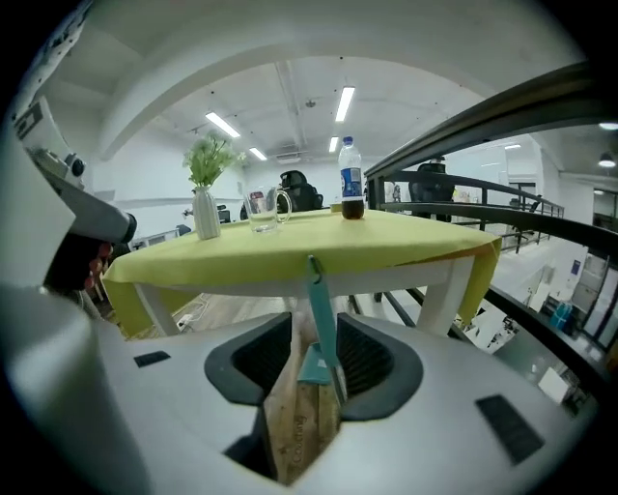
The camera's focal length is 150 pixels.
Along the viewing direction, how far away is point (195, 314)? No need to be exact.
Approx. 1.1 meters.
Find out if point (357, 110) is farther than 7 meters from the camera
No.
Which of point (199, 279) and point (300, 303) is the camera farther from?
Point (300, 303).
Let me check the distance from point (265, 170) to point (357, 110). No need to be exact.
Approx. 4.2 meters.
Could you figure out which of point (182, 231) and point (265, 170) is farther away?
Point (265, 170).
